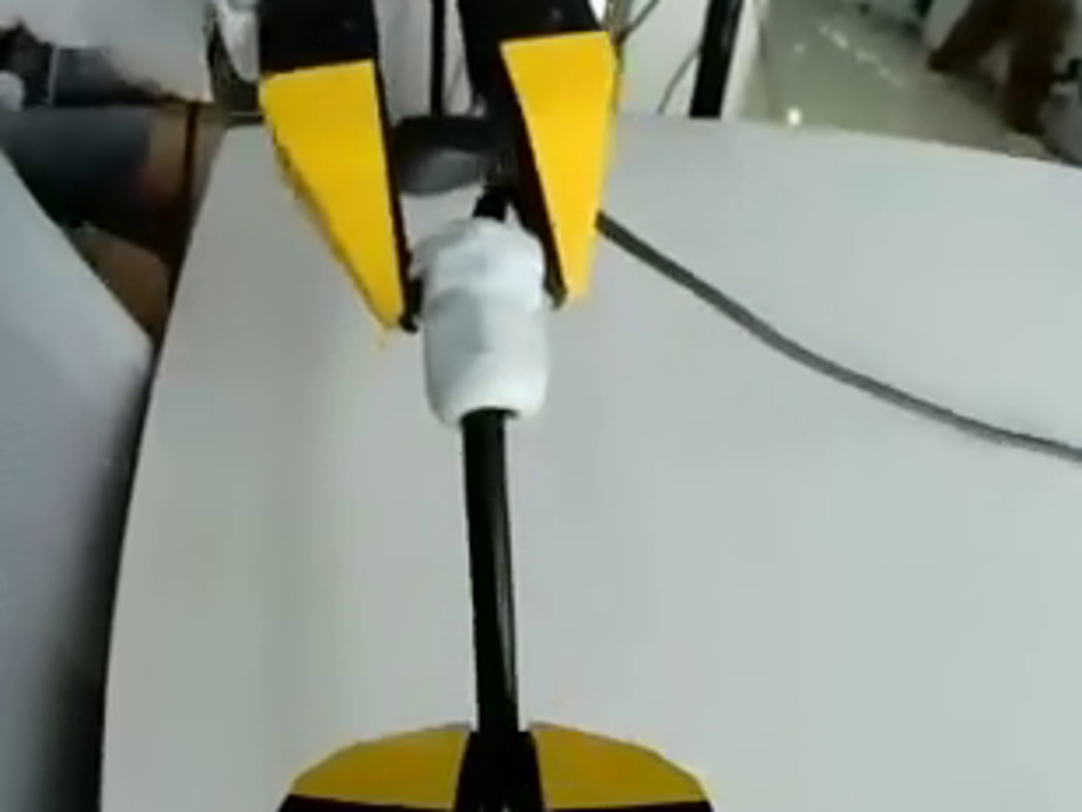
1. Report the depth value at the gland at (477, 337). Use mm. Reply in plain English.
The depth of the gland at (477, 337) is 112mm.
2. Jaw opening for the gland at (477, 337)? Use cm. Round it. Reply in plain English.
The real width of the gland at (477, 337) is roughly 2cm.
